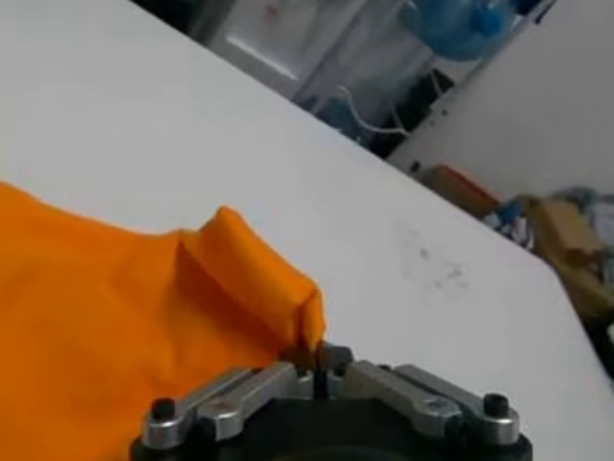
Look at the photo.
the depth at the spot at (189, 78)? Approximately 0.500 metres
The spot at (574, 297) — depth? Approximately 2.124 metres
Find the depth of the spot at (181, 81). Approximately 0.488 metres
